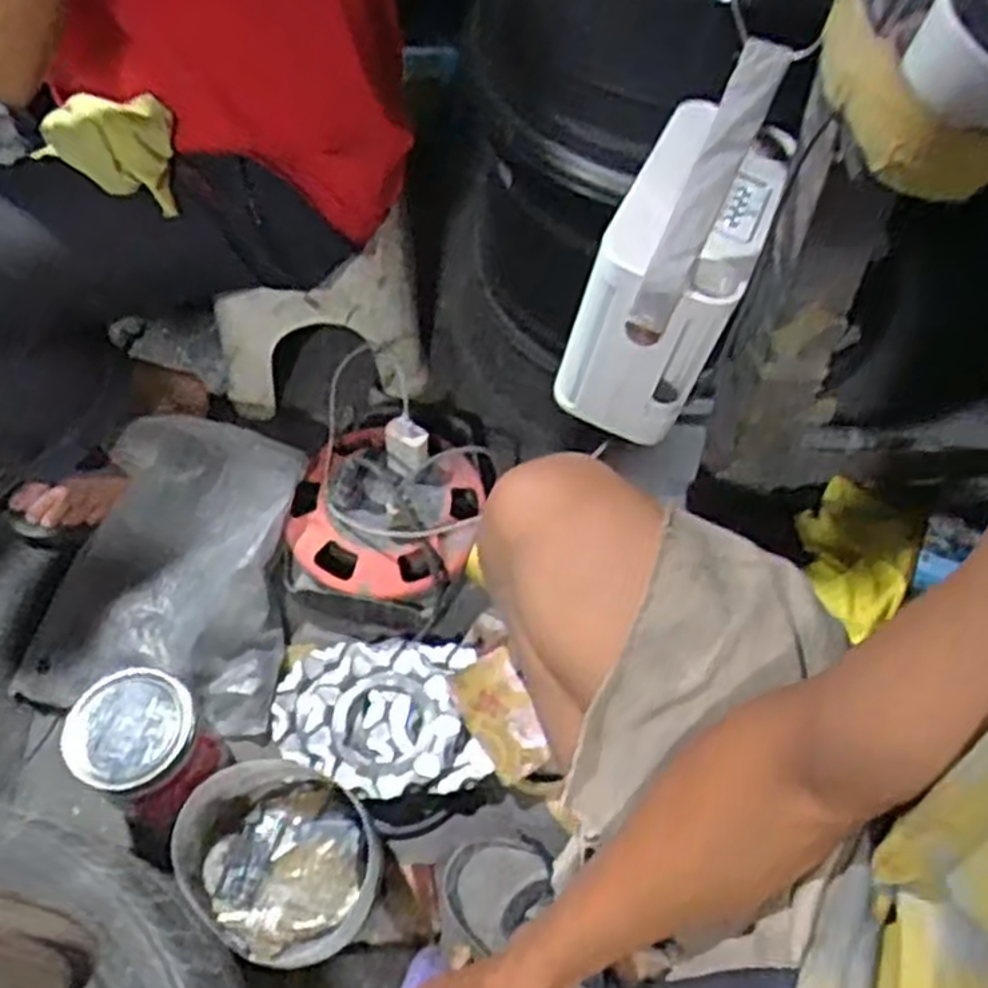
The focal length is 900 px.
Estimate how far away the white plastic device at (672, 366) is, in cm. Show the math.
Edge pixels: (716, 107), (564, 412)
Actual size ≈ 25.3 cm
Apparent size = sqrt((716 - 564)^2 + (412 - 107)^2) = 341 px
Distance from the camera = focal length * actual size / apparent size = 900 * 25.3 / 341 = 66.8 cm
